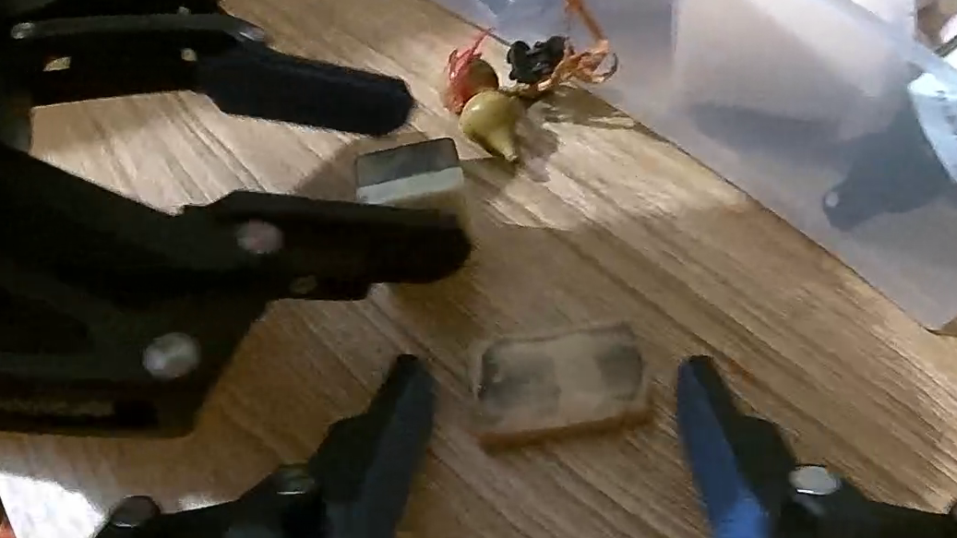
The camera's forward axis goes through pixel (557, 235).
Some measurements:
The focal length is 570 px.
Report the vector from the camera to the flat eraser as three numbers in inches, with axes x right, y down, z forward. (0.1, 1.3, 4.8)
